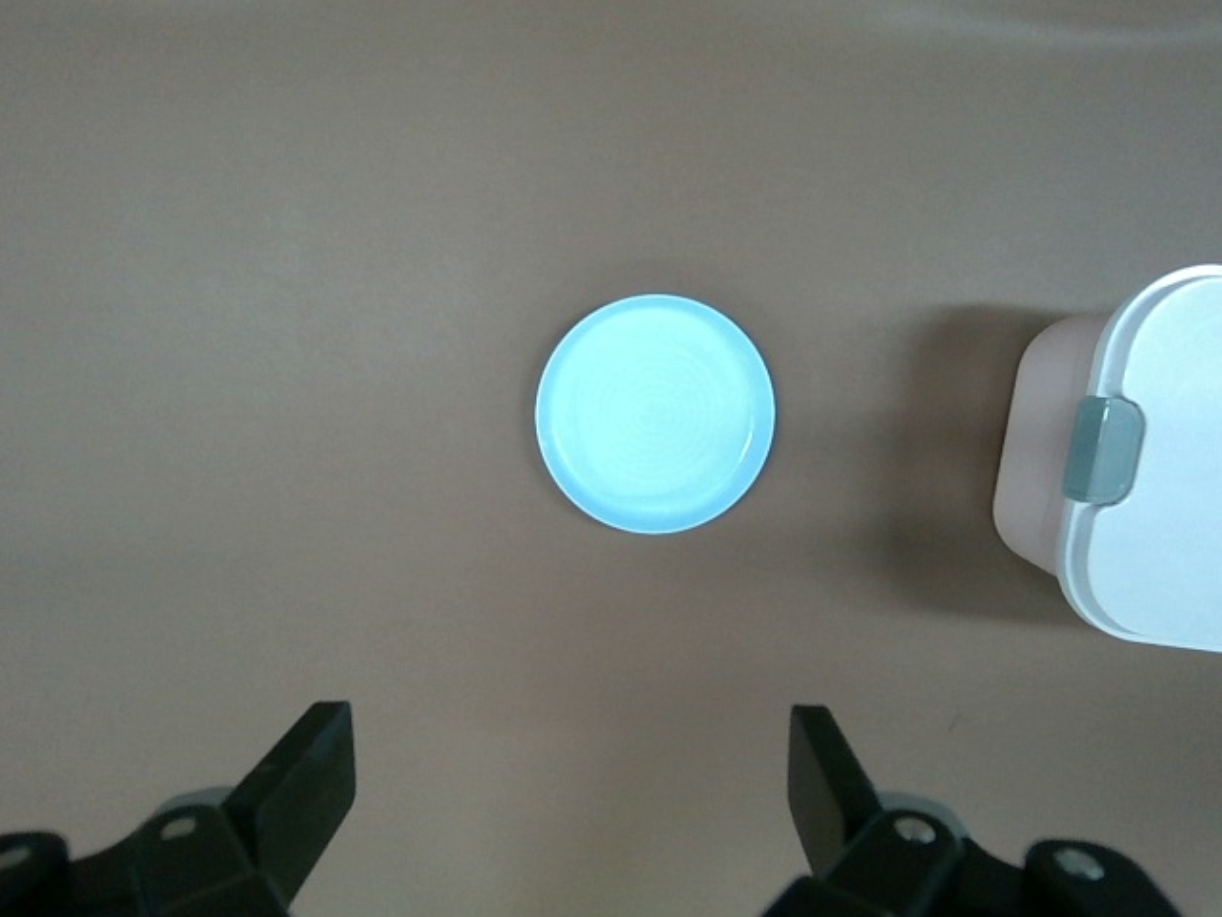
Which has the lower depth value, the blue plate or the box?
the box
Could you tell me the width of the blue plate, in cm?
about 18.7 centimeters
How far is the box seen at column 1146, row 554 away from the blue plate seen at column 653, row 413, in cm?
about 34.3 centimeters
